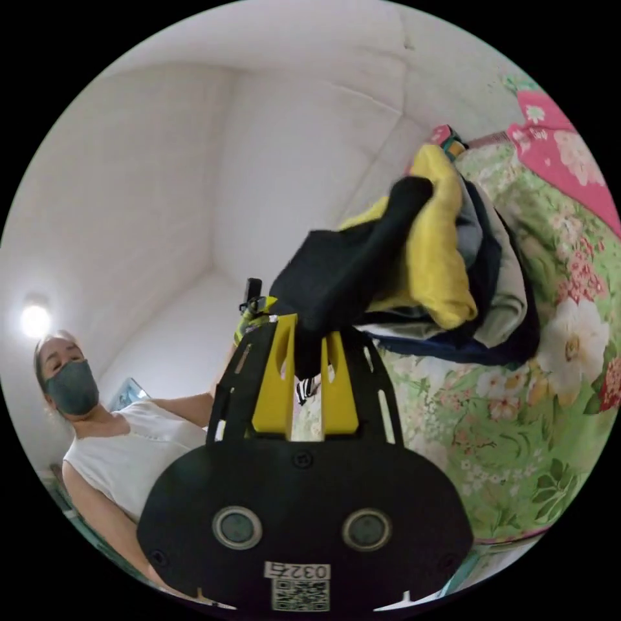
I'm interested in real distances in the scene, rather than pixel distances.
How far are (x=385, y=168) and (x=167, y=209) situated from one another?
64.88 inches

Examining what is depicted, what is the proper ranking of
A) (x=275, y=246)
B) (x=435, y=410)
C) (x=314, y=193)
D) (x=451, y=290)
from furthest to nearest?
(x=275, y=246) > (x=314, y=193) > (x=435, y=410) > (x=451, y=290)

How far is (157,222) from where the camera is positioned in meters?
1.080

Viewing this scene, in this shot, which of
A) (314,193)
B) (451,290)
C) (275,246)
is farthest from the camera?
(275,246)

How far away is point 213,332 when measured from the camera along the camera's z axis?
1851 millimetres

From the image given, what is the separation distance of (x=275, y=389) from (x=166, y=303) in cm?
234.6

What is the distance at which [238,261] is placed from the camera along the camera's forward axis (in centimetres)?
185.7

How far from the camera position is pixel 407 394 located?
0.230 metres

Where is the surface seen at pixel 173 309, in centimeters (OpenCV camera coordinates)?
(-155.9, -8.4, 175.8)

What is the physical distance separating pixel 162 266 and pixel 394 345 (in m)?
2.017

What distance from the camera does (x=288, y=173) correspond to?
104.8 centimetres

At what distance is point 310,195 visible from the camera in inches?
43.13

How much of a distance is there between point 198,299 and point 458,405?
235.1cm

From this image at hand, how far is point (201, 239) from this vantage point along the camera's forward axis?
1691 mm

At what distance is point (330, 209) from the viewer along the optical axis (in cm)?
110.9

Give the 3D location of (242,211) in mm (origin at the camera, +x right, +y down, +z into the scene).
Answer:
(-603, -941, 1420)

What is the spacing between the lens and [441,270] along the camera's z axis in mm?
75

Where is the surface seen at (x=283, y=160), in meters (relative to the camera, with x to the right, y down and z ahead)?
(-0.179, -1.087, 0.987)

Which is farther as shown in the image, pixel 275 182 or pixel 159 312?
pixel 159 312

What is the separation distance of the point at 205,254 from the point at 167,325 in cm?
92.6

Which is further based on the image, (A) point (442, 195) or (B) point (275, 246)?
(B) point (275, 246)

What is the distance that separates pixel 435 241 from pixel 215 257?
7.886 feet

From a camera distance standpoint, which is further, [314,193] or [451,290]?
[314,193]
